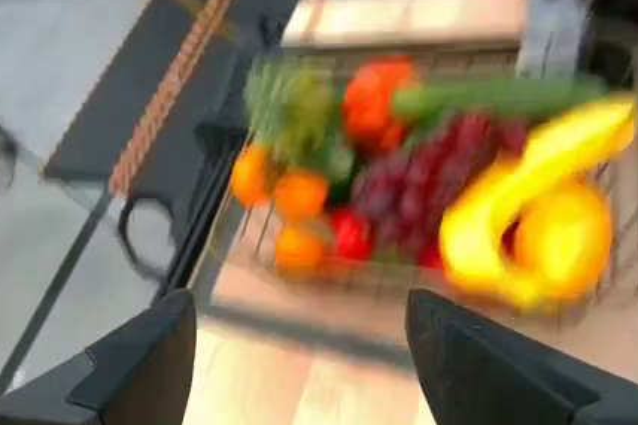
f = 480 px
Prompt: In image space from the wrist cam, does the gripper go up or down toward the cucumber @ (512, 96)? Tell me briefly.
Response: Up, in its own frame.

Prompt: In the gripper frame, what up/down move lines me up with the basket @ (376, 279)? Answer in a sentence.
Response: You'd move 5.3 in down.

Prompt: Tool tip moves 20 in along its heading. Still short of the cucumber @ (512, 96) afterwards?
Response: No

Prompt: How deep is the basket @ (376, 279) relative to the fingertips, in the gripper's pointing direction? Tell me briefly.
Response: Close to 12.0 in.

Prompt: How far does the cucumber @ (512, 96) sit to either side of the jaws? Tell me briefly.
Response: 6.9 in right, approximately.

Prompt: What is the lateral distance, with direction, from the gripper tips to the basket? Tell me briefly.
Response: Roughly 3.9 in right for the basket.

